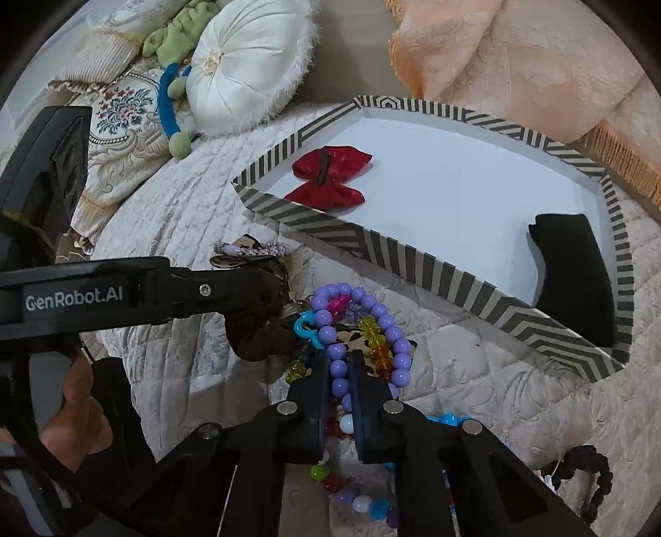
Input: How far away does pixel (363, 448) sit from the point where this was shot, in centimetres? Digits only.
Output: 6.5
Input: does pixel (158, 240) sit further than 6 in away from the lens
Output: Yes.
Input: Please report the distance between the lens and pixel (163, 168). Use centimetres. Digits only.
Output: 46.7
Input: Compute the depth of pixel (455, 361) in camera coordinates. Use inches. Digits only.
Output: 4.9
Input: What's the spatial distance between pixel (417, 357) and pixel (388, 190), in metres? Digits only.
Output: 0.142
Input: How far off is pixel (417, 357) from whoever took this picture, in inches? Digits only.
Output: 5.2
